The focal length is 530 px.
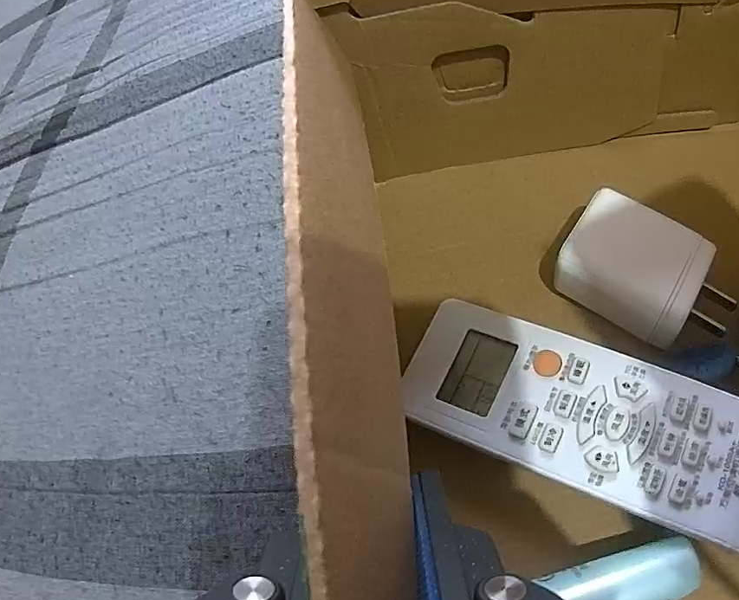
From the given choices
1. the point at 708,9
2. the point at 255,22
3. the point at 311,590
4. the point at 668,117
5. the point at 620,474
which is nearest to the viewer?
the point at 311,590

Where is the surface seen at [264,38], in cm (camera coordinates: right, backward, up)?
(-7.1, -33.3, 18.1)

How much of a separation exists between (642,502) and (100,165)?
13.46 inches

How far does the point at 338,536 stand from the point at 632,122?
0.22 metres

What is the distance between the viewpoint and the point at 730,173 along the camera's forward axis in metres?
0.20

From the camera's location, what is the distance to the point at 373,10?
0.17 meters

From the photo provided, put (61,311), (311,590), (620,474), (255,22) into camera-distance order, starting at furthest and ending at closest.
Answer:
1. (255,22)
2. (61,311)
3. (620,474)
4. (311,590)

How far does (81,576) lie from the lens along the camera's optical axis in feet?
0.58

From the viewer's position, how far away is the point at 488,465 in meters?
0.17

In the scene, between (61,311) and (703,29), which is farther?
(61,311)

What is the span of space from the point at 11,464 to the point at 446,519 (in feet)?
0.74

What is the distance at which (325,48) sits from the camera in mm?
156

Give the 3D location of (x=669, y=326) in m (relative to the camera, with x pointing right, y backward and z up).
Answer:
(0.099, -0.157, -0.007)

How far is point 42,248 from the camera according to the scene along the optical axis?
0.28 meters

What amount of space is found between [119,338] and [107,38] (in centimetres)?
33.7

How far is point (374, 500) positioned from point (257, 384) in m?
0.12

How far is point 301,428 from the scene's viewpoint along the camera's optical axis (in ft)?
0.26

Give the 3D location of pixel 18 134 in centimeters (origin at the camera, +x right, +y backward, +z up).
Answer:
(-29.4, -36.8, 14.7)

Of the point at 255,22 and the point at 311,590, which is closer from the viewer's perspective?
the point at 311,590

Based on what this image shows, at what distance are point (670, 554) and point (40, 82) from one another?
1.841ft

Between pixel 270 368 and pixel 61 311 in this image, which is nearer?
pixel 270 368

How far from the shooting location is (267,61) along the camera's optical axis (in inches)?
12.48

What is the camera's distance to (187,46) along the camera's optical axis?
35.9 cm
